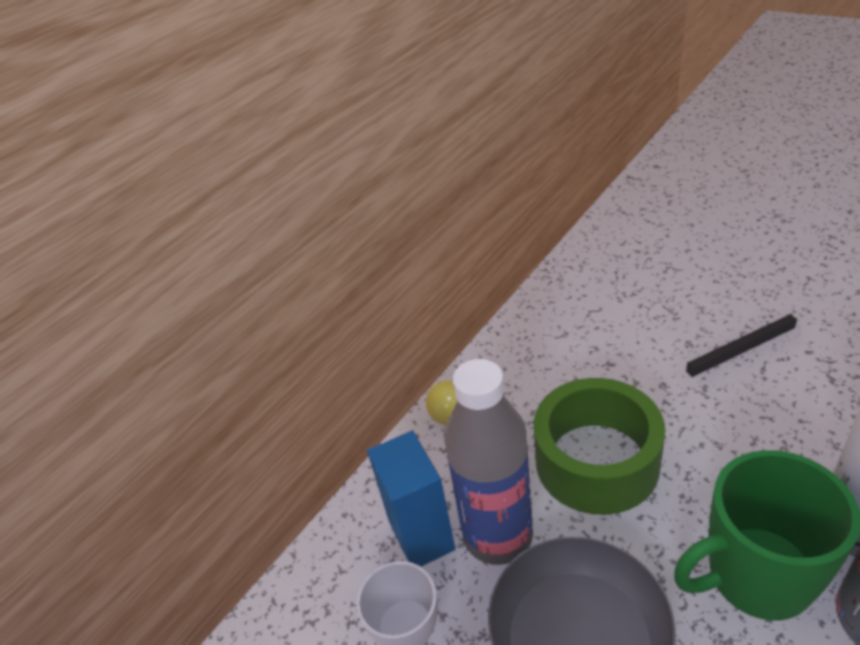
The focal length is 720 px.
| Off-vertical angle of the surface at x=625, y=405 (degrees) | 1 |
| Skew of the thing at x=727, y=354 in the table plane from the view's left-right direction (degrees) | 25 |
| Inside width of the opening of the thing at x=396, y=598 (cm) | 5.0 |
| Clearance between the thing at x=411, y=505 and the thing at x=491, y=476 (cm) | 0.8 |
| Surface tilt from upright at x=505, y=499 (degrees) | 0 |
